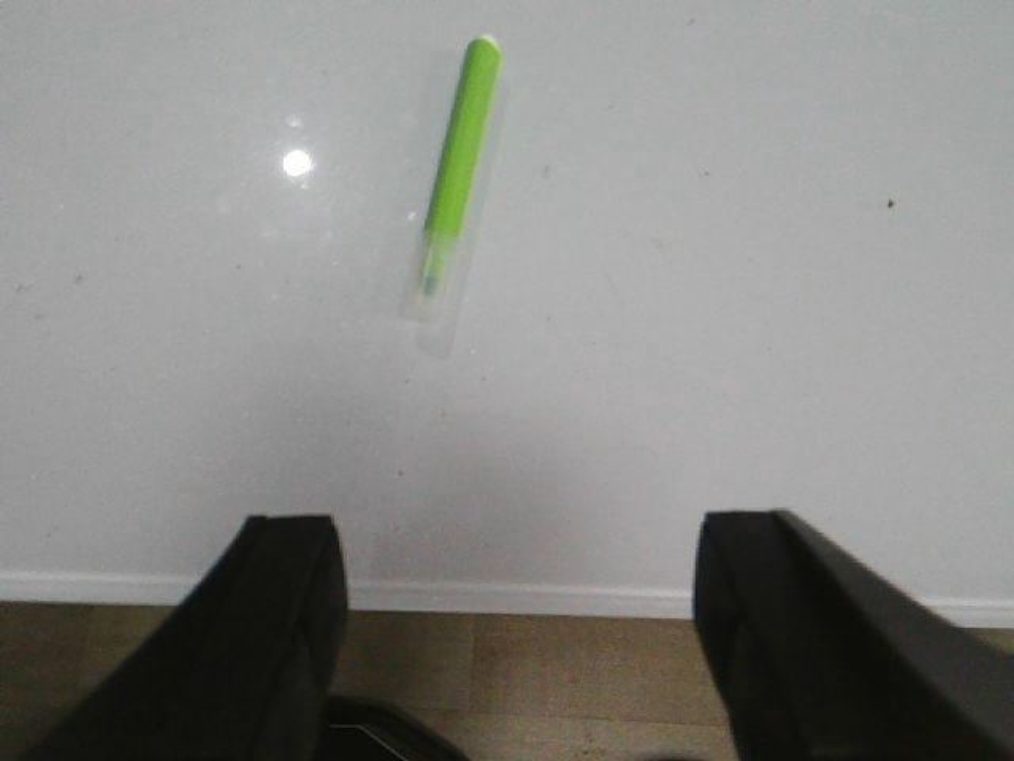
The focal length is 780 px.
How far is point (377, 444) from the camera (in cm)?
31.0
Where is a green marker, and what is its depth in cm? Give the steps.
Pixel: (463, 143)
Edge pixels: (424, 308), (488, 36)
Apparent size = sqrt((488 - 424)^2 + (308 - 36)^2) = 279 px
Physical size: about 12.7 cm
Distance = focal length * physical size / apparent size = 780 * 12.7 / 279 = 35.5 cm
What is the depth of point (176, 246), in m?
0.331
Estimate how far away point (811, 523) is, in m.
0.306
